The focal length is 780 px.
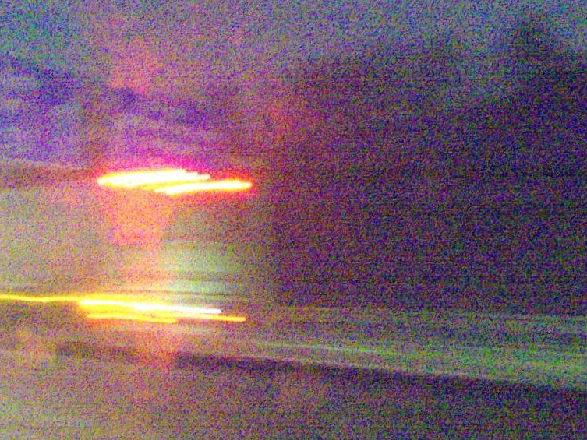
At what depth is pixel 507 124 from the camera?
1700 inches

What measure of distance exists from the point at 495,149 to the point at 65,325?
31.1m

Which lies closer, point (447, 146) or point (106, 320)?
point (106, 320)

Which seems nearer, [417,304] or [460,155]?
[417,304]

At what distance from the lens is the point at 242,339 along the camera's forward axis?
14886 millimetres

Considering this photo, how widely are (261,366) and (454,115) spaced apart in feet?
107

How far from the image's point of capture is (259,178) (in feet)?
55.2

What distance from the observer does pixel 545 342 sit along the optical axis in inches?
1011

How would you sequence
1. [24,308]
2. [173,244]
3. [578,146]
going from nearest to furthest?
[173,244], [24,308], [578,146]

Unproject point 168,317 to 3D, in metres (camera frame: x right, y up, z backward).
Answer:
(-2.51, -1.90, -15.34)

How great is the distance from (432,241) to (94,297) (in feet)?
75.3

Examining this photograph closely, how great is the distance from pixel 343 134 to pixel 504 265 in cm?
1836

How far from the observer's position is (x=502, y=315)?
26.5 m

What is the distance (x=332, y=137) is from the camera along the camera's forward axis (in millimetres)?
49342

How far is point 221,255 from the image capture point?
15077 millimetres

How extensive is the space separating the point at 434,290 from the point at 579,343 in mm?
8405

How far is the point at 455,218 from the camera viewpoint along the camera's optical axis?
1500 inches

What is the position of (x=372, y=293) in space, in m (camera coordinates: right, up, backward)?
(3.37, -3.18, -34.67)

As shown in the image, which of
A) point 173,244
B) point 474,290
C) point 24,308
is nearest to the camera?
point 173,244

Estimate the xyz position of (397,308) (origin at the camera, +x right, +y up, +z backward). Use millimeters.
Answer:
(4203, -3571, -32672)

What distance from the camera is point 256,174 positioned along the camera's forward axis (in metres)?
15.1

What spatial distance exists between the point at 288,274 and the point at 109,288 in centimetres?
391

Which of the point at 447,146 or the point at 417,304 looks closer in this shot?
the point at 417,304
